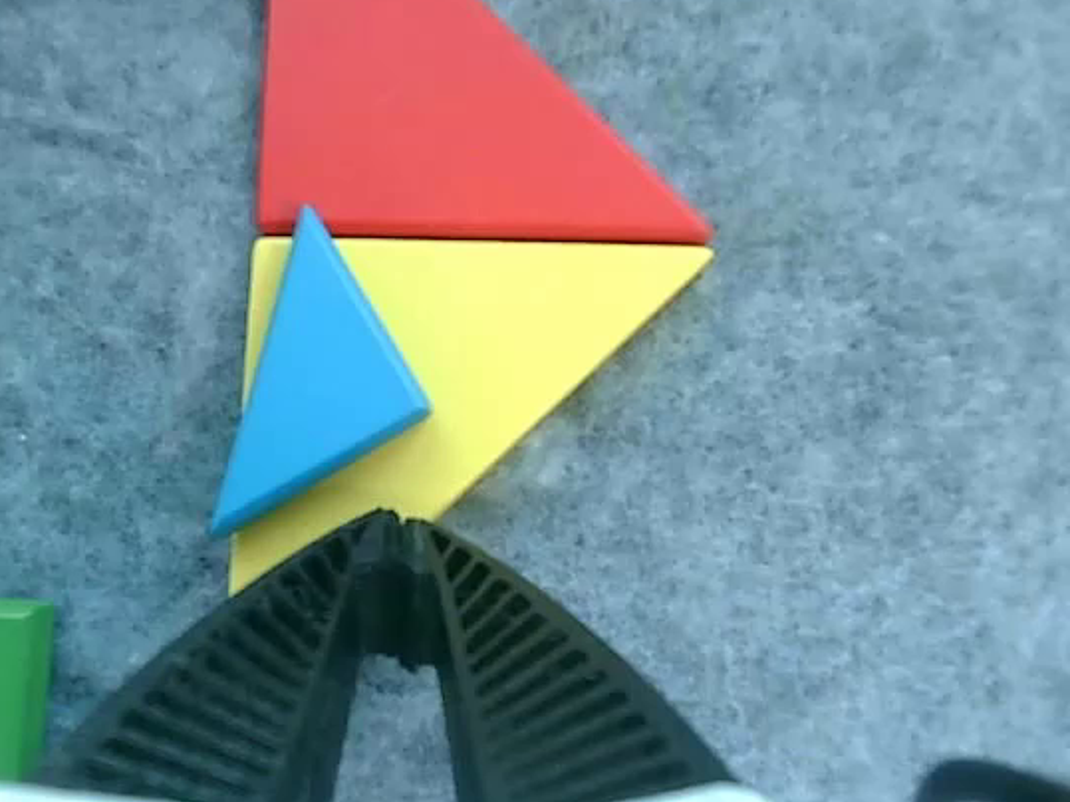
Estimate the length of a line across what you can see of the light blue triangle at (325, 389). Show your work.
Actual size ≈ 2.3 cm
Endpoints: (257, 369), (421, 417)
Size in pixels = √((421 - 257)² + (417 - 369)²) = 171 px
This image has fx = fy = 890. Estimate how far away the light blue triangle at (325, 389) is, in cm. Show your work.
Depth = focal length × actual size / size in pixels = 890 × 2.3 / 171 = 12.0 cm
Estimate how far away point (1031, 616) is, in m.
0.128
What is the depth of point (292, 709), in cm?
8.8
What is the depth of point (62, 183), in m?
0.143
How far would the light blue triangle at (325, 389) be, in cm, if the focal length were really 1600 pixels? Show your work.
Depth = focal length × actual size / size in pixels = 1600 × 2.3 / 171 = 21.5 cm
